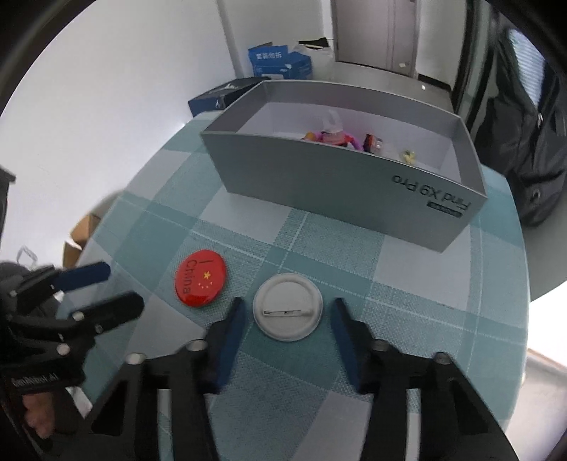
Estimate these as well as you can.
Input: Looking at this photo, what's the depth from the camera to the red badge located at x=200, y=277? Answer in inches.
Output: 5.4
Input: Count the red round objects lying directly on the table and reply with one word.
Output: One
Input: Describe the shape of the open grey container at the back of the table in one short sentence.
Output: It is rectangular.
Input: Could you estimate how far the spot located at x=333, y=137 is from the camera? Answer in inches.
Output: 6.2
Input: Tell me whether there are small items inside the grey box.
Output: Yes, there are.
